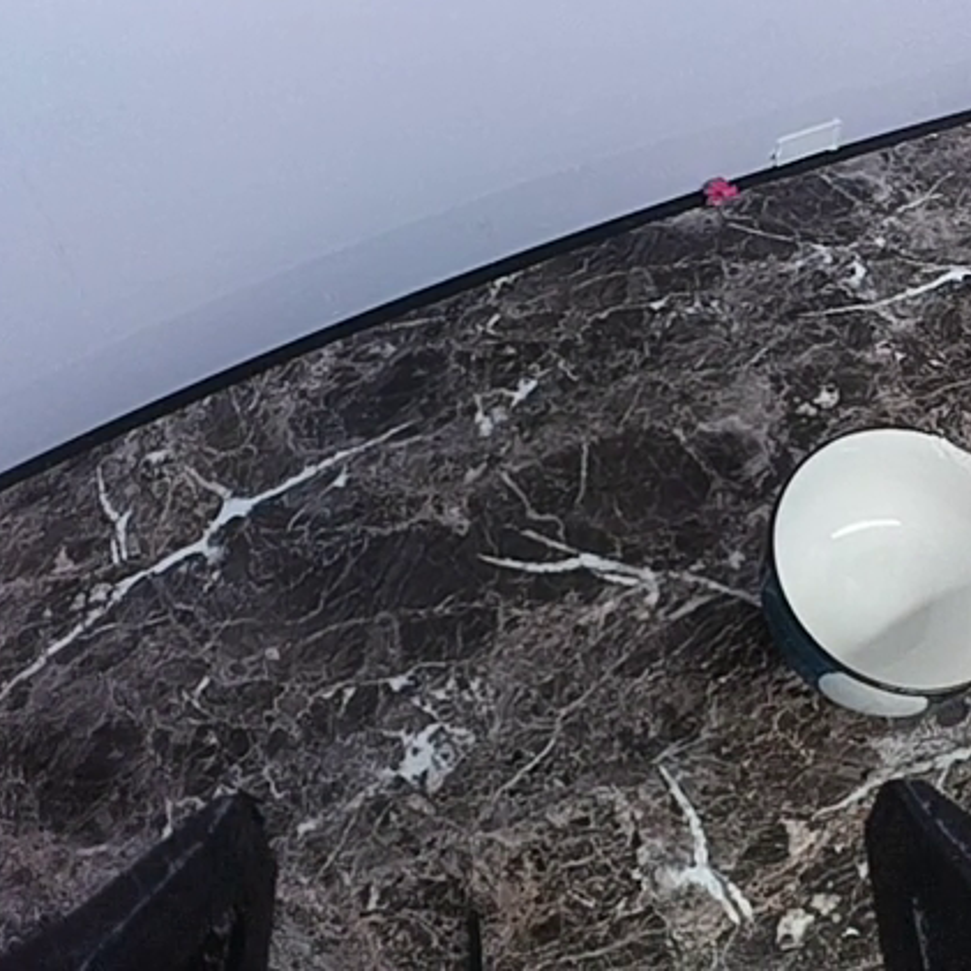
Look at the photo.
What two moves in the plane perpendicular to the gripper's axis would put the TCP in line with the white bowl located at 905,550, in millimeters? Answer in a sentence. Aligning the claw with the white bowl located at 905,550 in the gripper frame takes 147 millimeters to the right and 92 millimeters down.
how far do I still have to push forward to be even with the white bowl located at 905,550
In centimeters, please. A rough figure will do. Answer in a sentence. Measured along the approach axis, the fingertips are short of the white bowl located at 905,550 by 20 centimeters.
